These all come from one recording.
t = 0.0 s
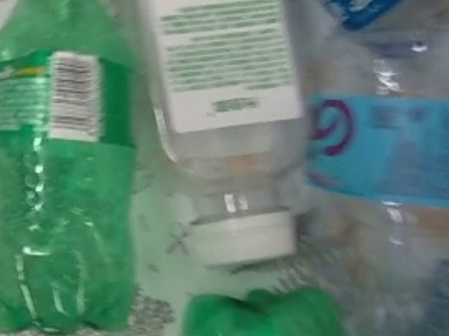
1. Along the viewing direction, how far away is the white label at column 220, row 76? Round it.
0.26 m
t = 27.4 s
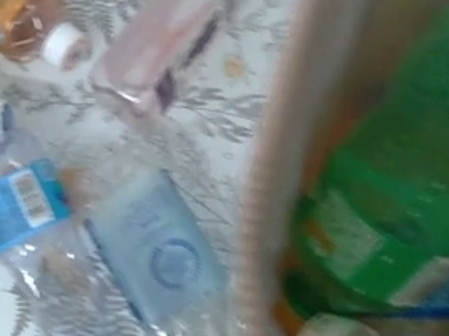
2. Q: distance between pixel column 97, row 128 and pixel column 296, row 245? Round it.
0.22 m
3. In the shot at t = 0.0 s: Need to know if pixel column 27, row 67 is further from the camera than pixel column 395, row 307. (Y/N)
N
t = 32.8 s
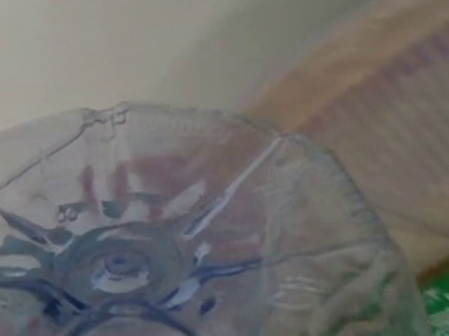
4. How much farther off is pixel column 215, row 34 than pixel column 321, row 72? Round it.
0.32 m
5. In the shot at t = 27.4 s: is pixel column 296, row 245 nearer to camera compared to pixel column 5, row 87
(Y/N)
Y
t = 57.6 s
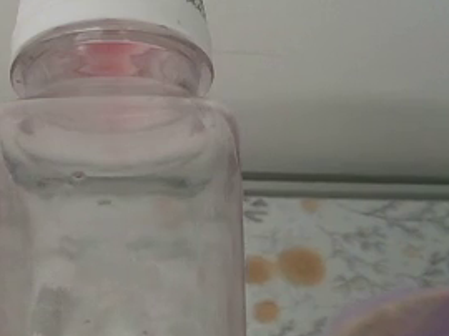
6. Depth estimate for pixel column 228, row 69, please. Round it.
0.57 m
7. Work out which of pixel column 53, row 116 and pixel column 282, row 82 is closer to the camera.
pixel column 53, row 116
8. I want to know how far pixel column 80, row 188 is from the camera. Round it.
0.09 m
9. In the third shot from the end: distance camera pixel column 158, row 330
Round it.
0.36 m
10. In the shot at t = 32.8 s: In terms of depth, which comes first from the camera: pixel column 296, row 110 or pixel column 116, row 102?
pixel column 296, row 110
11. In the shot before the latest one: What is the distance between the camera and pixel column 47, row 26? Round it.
0.46 m
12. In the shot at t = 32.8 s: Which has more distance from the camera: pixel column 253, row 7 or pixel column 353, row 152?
pixel column 253, row 7
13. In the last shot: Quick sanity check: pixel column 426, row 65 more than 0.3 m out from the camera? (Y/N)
Y
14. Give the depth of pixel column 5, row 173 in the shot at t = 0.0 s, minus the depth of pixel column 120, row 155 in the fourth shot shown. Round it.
0.13 m
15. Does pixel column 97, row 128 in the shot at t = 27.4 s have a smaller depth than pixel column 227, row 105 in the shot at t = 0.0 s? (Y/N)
N
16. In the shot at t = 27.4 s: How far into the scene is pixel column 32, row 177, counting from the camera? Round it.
0.36 m
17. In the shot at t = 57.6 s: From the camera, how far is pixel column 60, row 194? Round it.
0.09 m
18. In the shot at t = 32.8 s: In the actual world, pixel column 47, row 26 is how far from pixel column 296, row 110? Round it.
0.28 m
